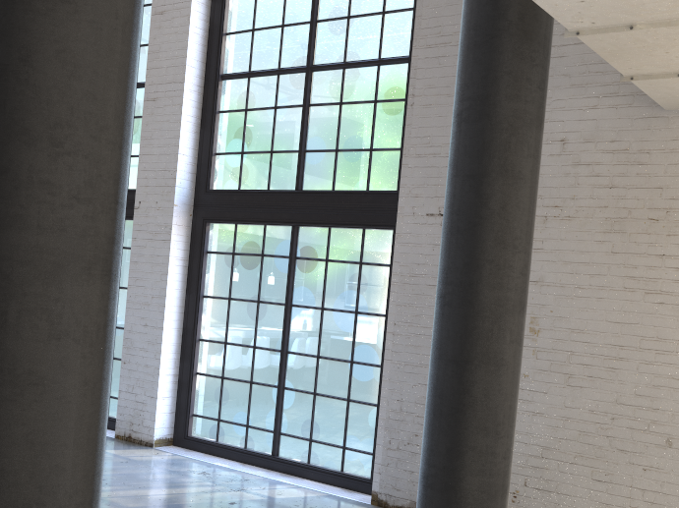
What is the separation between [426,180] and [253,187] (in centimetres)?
204

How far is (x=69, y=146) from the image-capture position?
240cm

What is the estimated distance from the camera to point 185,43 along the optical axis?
8.38 metres

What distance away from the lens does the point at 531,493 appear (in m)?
6.04

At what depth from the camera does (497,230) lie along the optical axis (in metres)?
4.89

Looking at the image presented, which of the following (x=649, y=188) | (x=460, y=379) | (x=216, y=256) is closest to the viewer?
(x=460, y=379)

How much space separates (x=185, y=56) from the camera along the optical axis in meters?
8.36

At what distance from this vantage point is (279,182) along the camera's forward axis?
26.2 ft

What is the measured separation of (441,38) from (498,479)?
3.49 m

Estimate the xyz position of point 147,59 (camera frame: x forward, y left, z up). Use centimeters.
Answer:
(866, 189, 191)

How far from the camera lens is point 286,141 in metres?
7.98

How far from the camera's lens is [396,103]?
7.35 m

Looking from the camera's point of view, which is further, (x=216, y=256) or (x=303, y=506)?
(x=216, y=256)

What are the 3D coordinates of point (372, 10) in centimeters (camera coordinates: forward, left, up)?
(757, -28, 207)

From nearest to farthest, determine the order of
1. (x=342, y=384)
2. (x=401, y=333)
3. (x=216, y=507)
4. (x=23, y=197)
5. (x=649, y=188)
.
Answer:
(x=23, y=197)
(x=649, y=188)
(x=216, y=507)
(x=401, y=333)
(x=342, y=384)

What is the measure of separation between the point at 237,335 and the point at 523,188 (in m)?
3.92

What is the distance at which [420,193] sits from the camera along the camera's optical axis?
22.2 feet

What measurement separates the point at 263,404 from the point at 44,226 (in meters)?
5.71

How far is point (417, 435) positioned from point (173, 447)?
285 centimetres

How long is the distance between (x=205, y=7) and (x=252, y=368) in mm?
3510

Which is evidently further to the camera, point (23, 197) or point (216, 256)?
point (216, 256)

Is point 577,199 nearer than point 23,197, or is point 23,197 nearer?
point 23,197

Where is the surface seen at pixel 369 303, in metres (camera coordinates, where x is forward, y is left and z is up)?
(7.32, -0.25, -0.41)
